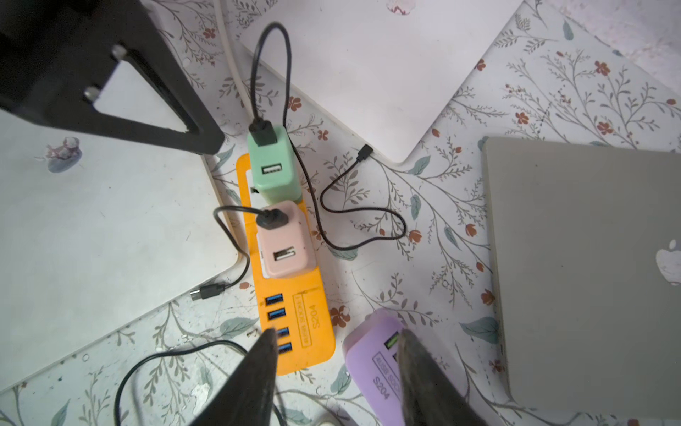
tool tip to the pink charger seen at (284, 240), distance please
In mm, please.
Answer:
Approximately 63mm.
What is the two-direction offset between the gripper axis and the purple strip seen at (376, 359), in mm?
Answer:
The alignment correction needed for the purple strip seen at (376, 359) in the gripper's own frame is 26mm to the right and 74mm down.
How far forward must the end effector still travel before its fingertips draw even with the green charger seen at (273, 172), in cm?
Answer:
The green charger seen at (273, 172): 7.9cm.
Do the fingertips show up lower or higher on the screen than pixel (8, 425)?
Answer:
The fingertips are higher in the shot.
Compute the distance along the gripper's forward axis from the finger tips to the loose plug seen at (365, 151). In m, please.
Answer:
It's 0.167m.
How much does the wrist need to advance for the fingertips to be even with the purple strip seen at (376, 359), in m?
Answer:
About 0.043m.
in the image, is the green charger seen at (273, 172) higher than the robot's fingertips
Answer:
Yes.
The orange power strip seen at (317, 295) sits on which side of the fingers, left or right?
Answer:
Left!
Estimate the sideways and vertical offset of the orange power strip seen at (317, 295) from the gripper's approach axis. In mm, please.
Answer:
Move the gripper 16mm to the left and 43mm down.
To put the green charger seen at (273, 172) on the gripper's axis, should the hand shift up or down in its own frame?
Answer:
In gripper coordinates, the vertical direction toward the green charger seen at (273, 172) is up.
